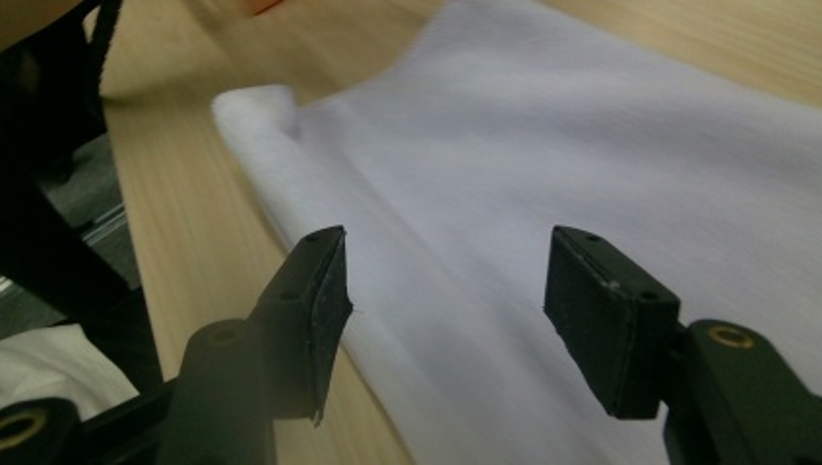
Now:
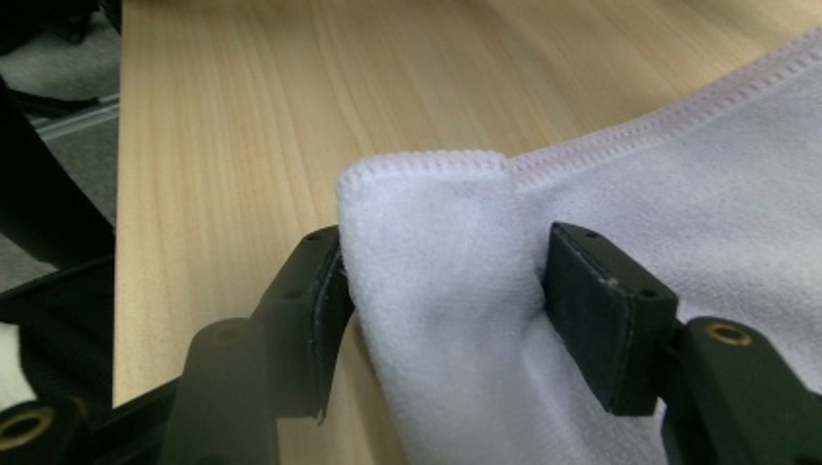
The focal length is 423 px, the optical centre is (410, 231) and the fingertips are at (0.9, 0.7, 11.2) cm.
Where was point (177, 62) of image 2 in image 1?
[149, 144]
